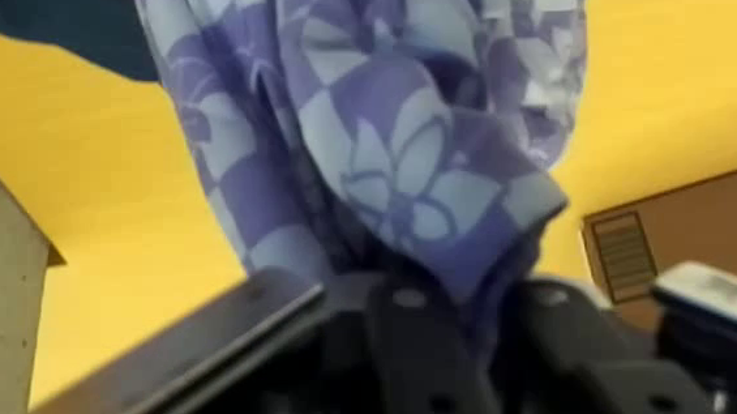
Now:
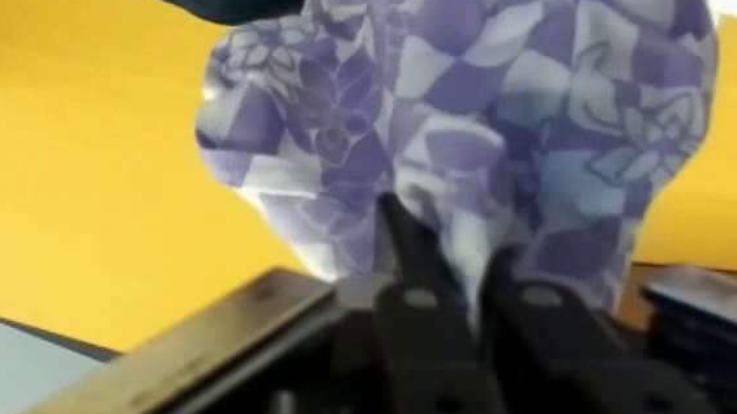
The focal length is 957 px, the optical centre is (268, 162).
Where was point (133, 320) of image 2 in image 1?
hidden
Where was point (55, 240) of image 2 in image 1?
hidden
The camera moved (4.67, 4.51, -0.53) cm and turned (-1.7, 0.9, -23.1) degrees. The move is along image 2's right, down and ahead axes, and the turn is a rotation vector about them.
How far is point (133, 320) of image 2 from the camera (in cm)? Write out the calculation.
Match in image 1: hidden, so can't triangulate
Depth ≈ 111.7 cm
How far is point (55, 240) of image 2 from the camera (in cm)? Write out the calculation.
Match in image 1: hidden, so can't triangulate
Depth ≈ 102.6 cm
